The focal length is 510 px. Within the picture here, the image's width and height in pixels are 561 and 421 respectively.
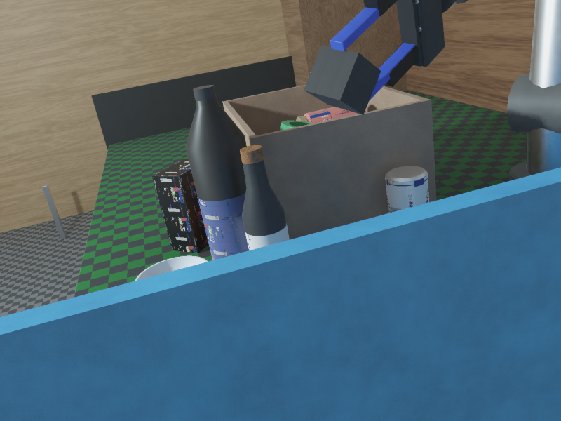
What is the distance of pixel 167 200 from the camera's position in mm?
932

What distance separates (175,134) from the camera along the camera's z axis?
1.98m

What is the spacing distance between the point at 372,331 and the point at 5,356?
20.8 cm

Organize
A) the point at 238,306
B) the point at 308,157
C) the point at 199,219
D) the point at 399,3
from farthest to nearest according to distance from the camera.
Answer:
the point at 199,219, the point at 308,157, the point at 399,3, the point at 238,306

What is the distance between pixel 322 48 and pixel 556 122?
546mm

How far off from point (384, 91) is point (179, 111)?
1228 millimetres

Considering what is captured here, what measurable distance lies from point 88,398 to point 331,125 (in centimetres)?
59.9

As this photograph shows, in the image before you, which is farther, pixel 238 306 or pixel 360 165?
pixel 360 165

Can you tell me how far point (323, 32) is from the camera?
6.161ft

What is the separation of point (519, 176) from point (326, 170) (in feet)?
1.28

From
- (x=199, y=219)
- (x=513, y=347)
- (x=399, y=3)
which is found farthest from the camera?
(x=199, y=219)

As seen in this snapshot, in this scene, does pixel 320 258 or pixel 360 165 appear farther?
pixel 360 165

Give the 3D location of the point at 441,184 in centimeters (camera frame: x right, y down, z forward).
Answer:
(33.8, -5.5, 106.9)

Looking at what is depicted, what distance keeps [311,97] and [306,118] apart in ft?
0.60

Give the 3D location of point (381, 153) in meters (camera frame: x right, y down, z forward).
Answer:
(0.165, -0.094, 0.836)

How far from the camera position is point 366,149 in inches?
32.61

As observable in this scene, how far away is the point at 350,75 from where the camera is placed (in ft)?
1.65

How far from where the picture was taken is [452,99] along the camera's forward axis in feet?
5.73

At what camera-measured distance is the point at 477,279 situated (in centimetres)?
32.9

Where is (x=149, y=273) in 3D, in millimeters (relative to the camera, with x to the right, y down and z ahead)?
(-217, 103, 840)

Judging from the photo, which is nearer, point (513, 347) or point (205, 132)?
point (513, 347)

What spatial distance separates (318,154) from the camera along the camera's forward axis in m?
0.81

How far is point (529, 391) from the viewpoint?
14.85 inches
